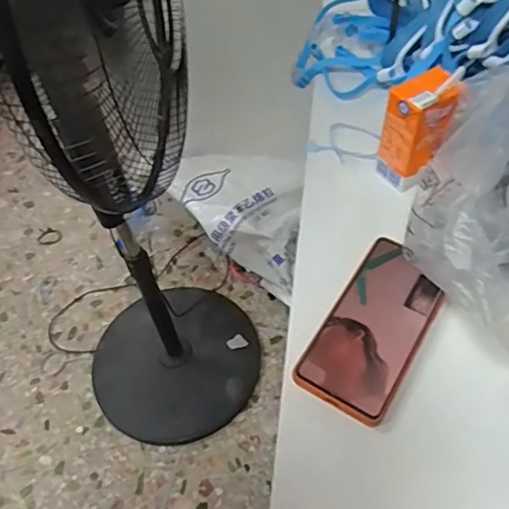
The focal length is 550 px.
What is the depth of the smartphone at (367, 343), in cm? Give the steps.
Edges: (402, 245), (314, 395)
Real size across the view ≈ 14.5 cm
Size in pixels = √((402 − 314)² + (395 − 245)²) = 174 px
Depth = focal length × real size ÷ size in pixels = 550 × 14.5 ÷ 174 = 45.8 cm
